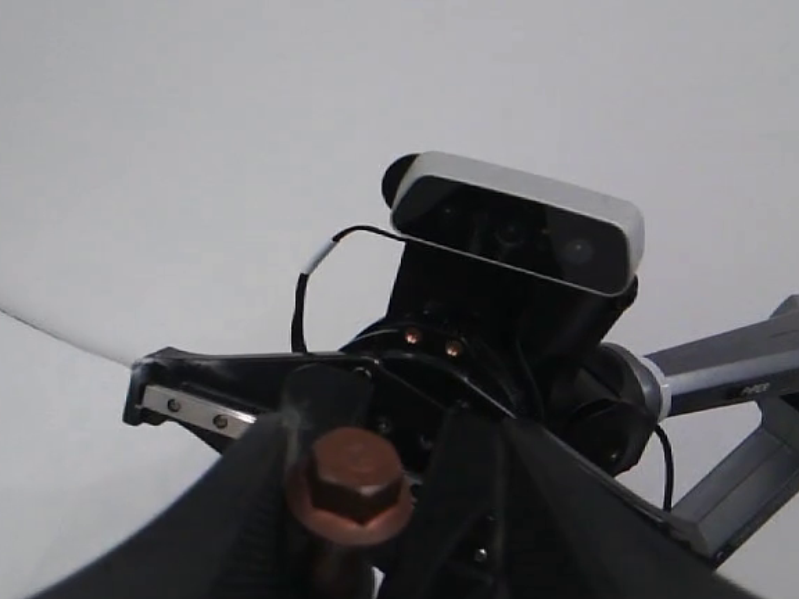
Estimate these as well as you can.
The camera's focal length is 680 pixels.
* **measured depth of the rust-brown hex-head bolt:** 10.5 cm
* **the rust-brown hex-head bolt width, estimated:** 1.8 cm
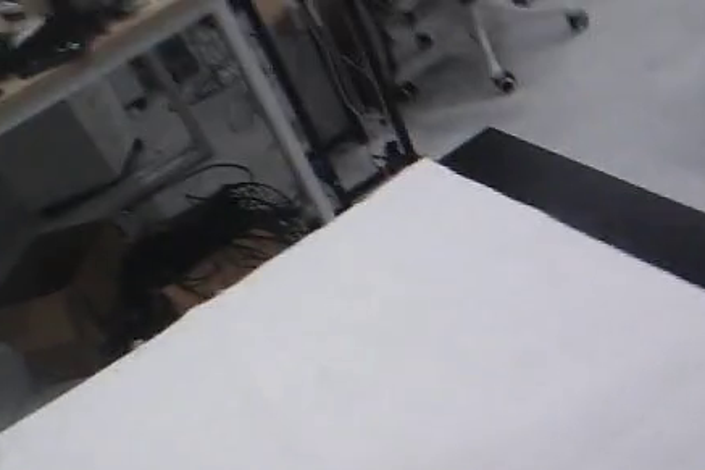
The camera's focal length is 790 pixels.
* **measured depth of the box at (55,302):** 194.2 cm
* **the box at (55,302) width, estimated:** 30.4 cm
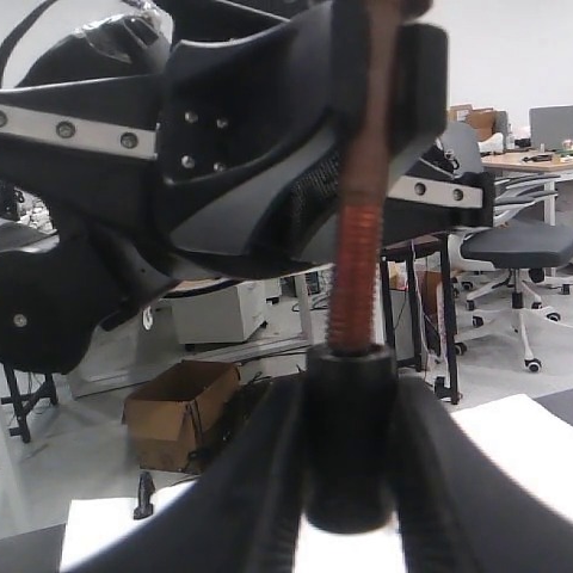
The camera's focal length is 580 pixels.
* **measured depth of the cardboard box at (173,412):** 196.6 cm
* **the cardboard box at (173,412) width, estimated:** 32.7 cm
